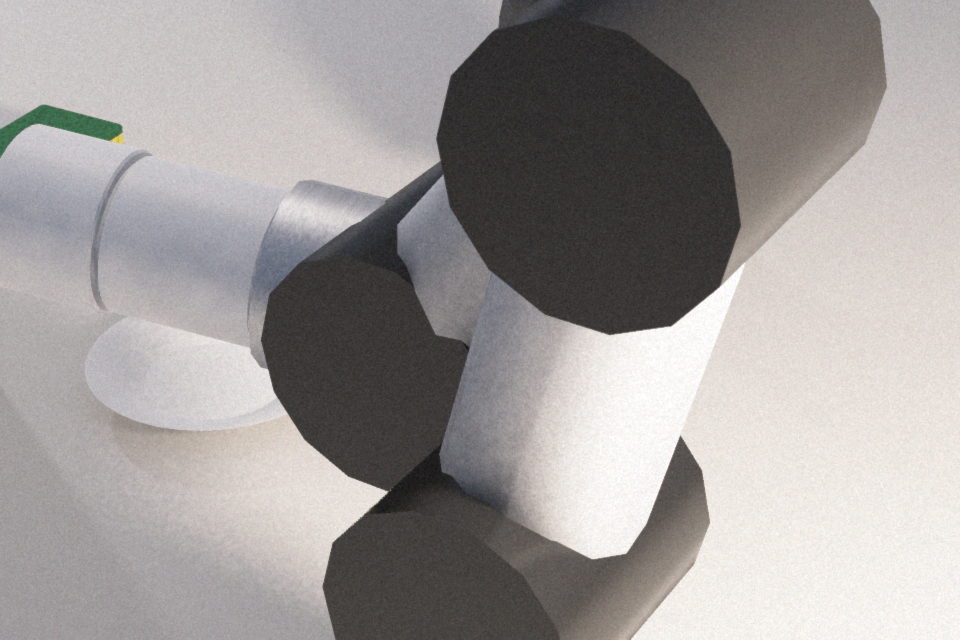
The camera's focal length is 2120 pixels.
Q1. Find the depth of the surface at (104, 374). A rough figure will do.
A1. 116 centimeters.

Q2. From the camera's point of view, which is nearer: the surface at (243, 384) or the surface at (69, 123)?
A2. The surface at (243, 384).

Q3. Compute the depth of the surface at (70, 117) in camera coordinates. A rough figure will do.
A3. 139 centimeters.

